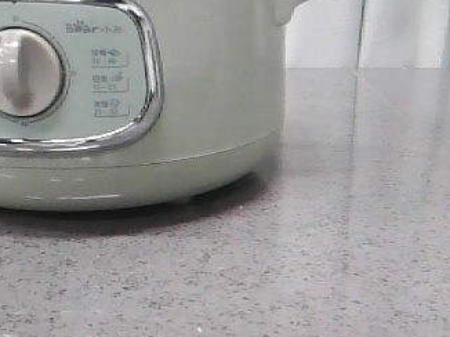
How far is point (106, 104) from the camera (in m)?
0.315
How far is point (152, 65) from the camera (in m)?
0.326
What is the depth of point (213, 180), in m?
0.368
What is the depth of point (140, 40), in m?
0.311
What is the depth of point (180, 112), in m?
0.337
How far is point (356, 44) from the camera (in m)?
0.823
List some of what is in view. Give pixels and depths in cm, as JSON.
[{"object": "pale green electric cooking pot", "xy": [13, 83], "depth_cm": 29.6}]
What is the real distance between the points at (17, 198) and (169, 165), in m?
0.078
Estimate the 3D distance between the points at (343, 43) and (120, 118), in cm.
57.3
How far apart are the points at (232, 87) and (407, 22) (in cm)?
56.0
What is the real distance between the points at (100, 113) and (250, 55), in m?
0.093
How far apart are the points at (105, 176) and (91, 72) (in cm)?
5.1
